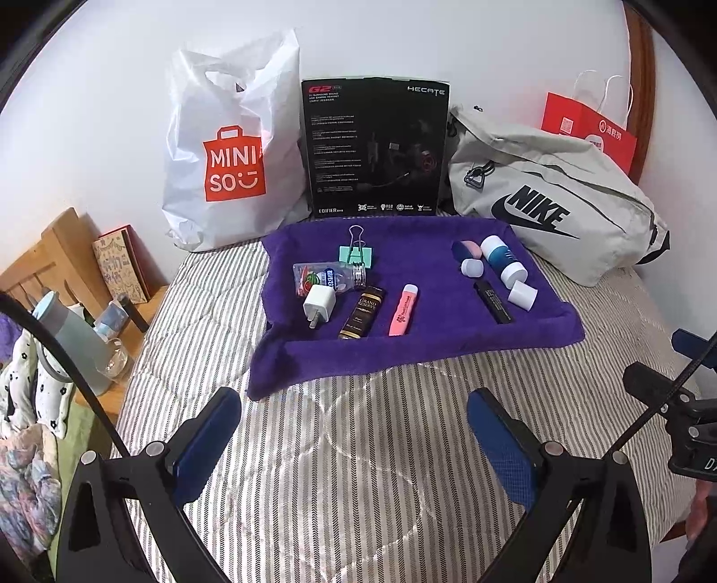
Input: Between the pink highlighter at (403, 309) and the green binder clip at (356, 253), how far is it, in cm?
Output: approx. 10.3 cm
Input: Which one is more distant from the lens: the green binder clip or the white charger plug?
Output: the green binder clip
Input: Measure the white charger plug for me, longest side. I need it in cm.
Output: approx. 4.4 cm
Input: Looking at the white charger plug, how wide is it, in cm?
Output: approx. 3.0 cm
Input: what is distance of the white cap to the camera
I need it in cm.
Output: approx. 28.5 cm
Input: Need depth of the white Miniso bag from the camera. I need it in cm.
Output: approx. 29.4 cm
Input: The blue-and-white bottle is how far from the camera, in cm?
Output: approx. 31.6 cm
